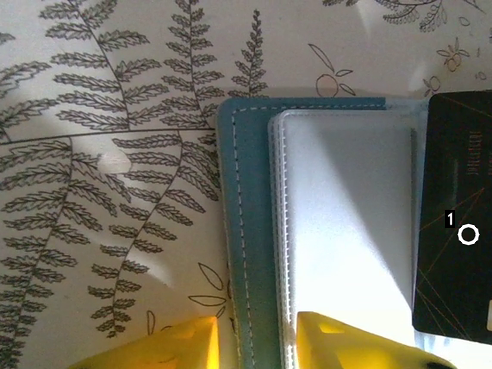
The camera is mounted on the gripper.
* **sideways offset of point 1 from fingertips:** 2.8 in to the right
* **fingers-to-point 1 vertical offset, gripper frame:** 0.6 in up
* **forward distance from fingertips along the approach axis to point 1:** 1.0 in
